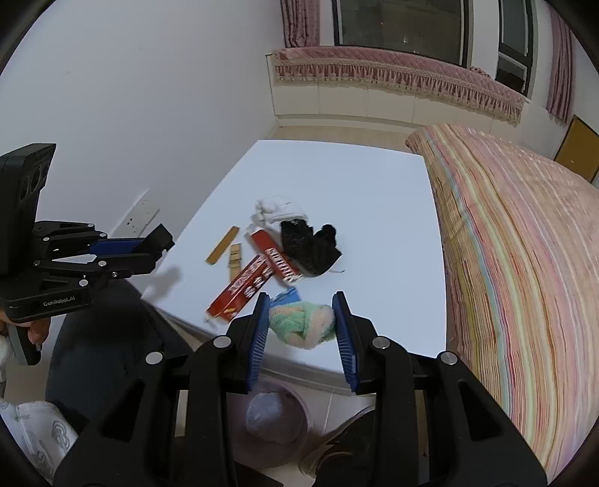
### Can you tell me whether the surface at (x=331, y=61) or the red carton @ (x=240, y=289) is closer to the camera?
The red carton @ (x=240, y=289)

### Tell me how far it is between the surface at (x=443, y=269) and the surface at (x=130, y=187). Roughly is fine. Say it as you would aloud.
Seventy-six centimetres

### Give me the depth of the bin @ (x=277, y=420). Roughly is fine. Say it as you would aloud.
Forty-nine centimetres

### How far into the scene is the green-and-peach puff @ (x=301, y=325), counting from the camera? Roughly is fine. Say it as you would aloud.
Ten centimetres

### Between the surface at (x=130, y=187) and the surface at (x=369, y=236), which is nearer the lens?
The surface at (x=369, y=236)

### The surface at (x=285, y=129): less than 90 centimetres from camera?
No

### How far from the camera would you say the surface at (x=370, y=245) is? Roughly is fine. Say it as you would aloud.
Twenty-six centimetres

